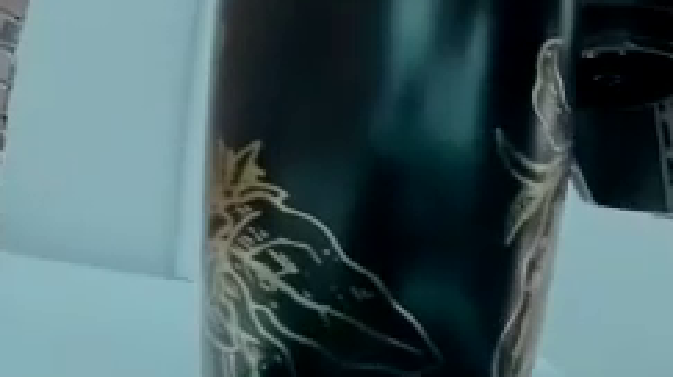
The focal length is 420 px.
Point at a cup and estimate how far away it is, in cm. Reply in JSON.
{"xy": [375, 273], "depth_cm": 7.1}
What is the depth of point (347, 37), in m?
0.068
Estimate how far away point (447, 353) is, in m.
0.074
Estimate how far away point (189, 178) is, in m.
0.569
